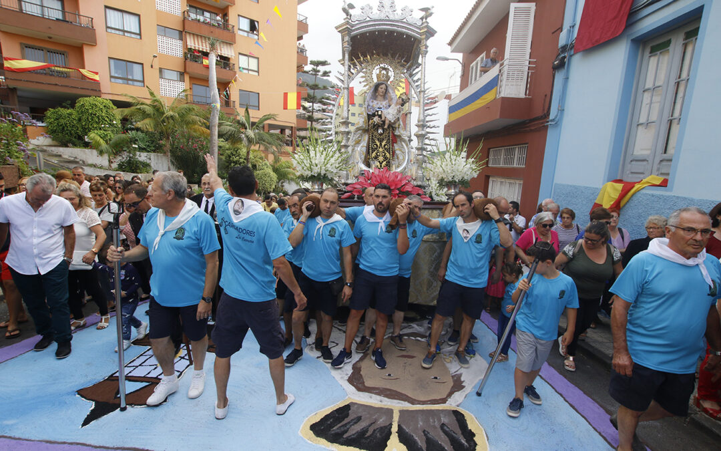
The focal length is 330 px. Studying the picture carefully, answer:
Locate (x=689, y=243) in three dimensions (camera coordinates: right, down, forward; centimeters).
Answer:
(208, 11, 212)

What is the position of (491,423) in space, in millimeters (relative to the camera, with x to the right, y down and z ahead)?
(1098, 1660, 2801)

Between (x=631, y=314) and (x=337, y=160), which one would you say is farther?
(x=337, y=160)

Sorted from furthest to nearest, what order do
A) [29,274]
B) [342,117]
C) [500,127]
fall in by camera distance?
[500,127], [342,117], [29,274]

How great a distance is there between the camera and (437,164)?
5793 mm

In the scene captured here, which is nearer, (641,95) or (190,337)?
(190,337)

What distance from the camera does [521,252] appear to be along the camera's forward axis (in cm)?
394

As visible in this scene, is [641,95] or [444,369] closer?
[444,369]

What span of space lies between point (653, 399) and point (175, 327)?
3.75 meters

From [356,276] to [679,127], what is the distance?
4893mm

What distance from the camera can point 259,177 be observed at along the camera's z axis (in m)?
17.0

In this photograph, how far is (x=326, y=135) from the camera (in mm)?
7727

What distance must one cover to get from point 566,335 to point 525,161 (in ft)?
22.6

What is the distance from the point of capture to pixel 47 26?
1586 cm

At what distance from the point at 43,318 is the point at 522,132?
32.4 feet

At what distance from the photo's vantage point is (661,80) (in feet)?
17.1

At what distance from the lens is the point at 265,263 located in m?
2.61

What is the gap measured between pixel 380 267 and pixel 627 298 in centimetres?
196

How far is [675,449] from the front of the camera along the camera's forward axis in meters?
2.65

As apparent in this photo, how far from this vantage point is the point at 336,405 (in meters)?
2.93

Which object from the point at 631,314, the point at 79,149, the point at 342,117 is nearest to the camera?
the point at 631,314

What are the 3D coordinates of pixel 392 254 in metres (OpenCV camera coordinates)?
(0.33, 0.30, 3.44)

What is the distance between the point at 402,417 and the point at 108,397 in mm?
2518
